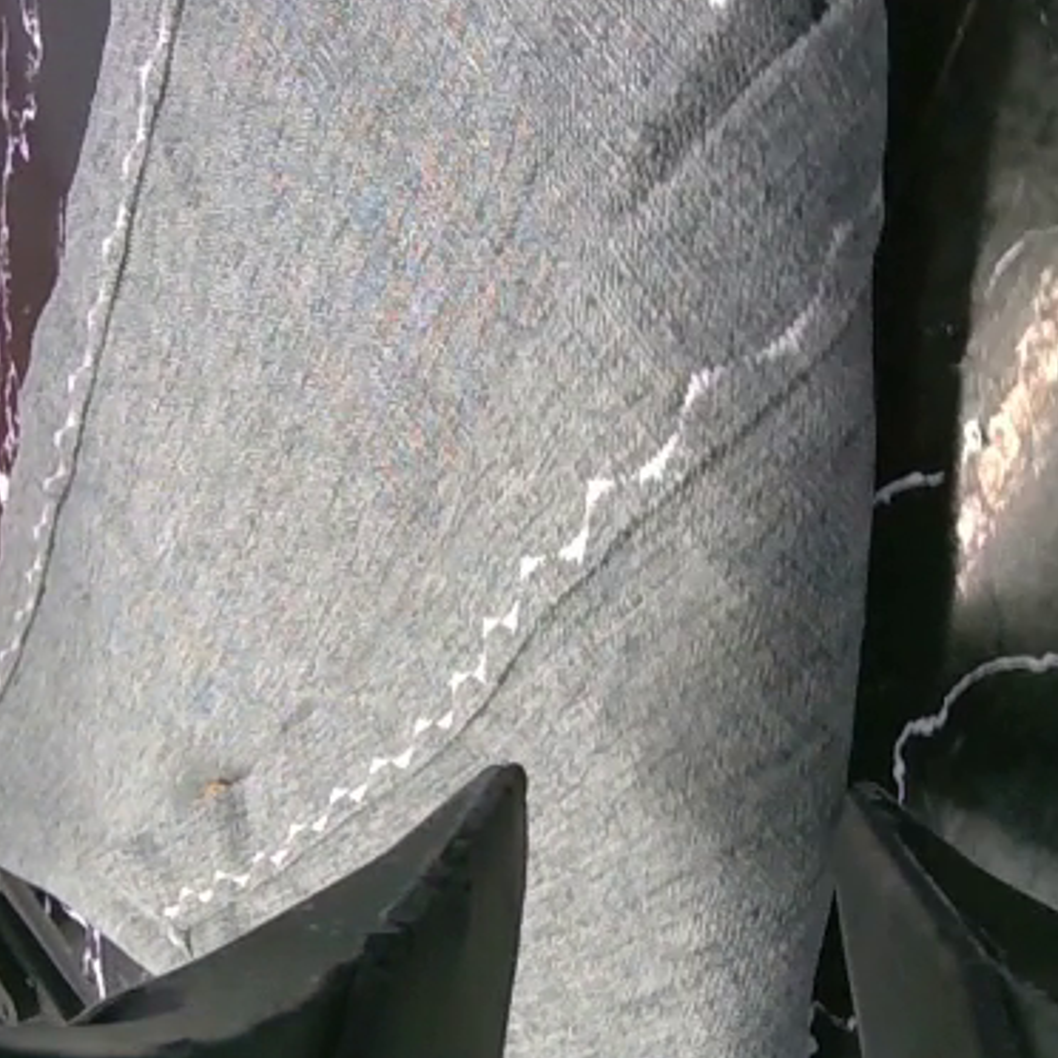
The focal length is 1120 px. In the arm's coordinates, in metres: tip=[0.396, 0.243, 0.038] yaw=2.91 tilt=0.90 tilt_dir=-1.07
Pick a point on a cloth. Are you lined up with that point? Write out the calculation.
Cloth: at (447, 447)
Going straight down, the gripper lands at: (743, 764)
Gap right in the picture ≈ -0.078 m
Gap up in the picture ≈ 0.041 m
Picture right, in the arm's axes = (cos(yaw), sin(yaw)) = (cos(2.91), sin(2.91)) = (-0.973, 0.230)
Picture up, in the arm's axes = (-sin(yaw), cos(yaw)) = (-0.230, -0.973)
Move = gap right · picture right + gap up · picture up = -0.078 · (-0.973, 0.230) + 0.041 · (-0.230, -0.973) = (0.066, -0.058) m
Goal = tip + move = (0.396, 0.243) + (0.066, -0.058) = (0.462, 0.185) m
Length of the move = √(0.066² + (-0.058)²) = 0.088 m
Lined up (within 0.02 m)? 0.088 ≥ 0.02, so no
